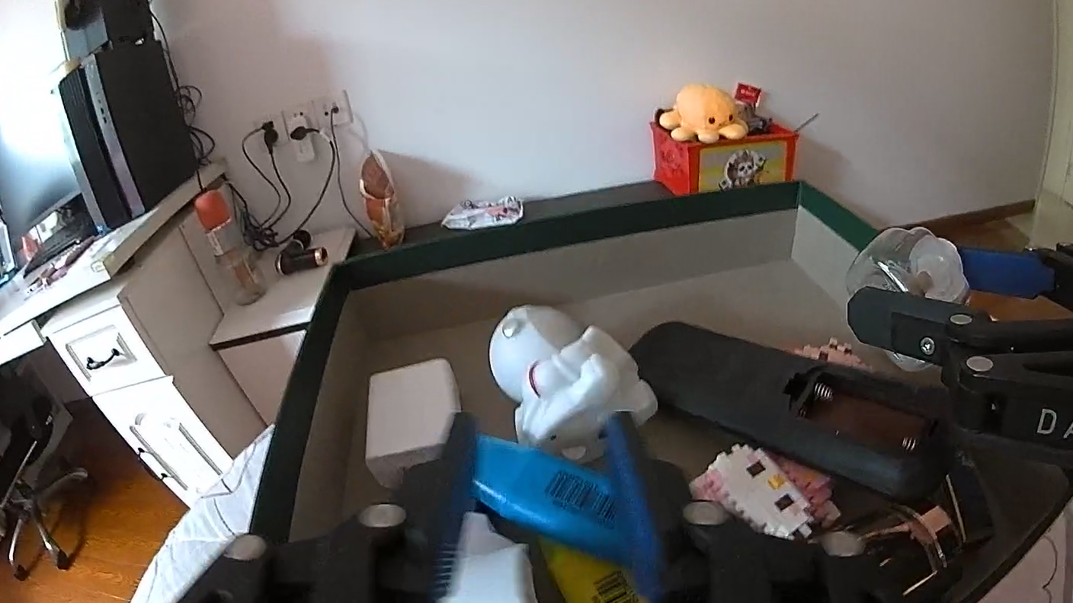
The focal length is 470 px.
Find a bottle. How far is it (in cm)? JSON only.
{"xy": [233, 255], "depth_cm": 83.6}
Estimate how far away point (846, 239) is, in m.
0.215
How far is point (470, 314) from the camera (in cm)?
25.8
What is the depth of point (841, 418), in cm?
12.7
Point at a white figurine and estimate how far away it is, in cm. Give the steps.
Pixel: (568, 375)
Edges: (515, 413), (612, 339)
Apparent span = sqrt((612 - 515)^2 + (413 - 339)^2) = 122 px
Physical span: about 4.3 cm
Depth = focal length * physical span / apparent span = 470 * 4.3 / 122 = 16.6 cm
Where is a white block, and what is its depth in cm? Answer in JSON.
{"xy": [411, 403], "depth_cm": 18.9}
